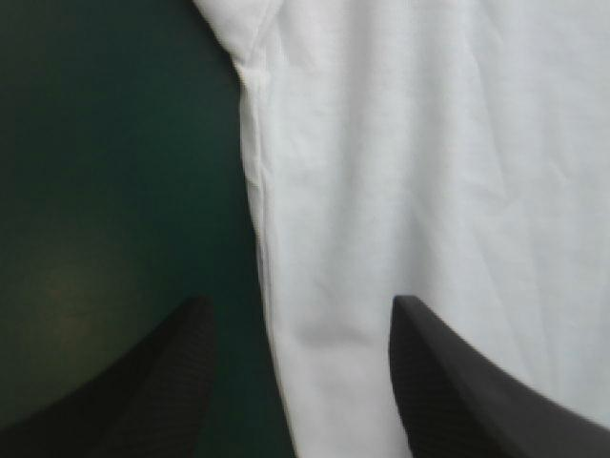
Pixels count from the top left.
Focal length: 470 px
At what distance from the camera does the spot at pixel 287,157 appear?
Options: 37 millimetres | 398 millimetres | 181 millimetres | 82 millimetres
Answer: 181 millimetres
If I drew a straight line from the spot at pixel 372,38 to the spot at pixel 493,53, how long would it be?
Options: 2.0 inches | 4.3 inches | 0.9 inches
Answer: 2.0 inches
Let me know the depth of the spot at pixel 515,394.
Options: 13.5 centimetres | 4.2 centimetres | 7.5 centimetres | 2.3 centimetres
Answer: 7.5 centimetres
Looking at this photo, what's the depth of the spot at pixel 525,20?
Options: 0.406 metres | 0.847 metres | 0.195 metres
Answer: 0.195 metres
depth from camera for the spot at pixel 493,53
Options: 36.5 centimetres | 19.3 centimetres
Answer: 19.3 centimetres
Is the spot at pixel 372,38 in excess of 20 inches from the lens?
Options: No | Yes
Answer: No
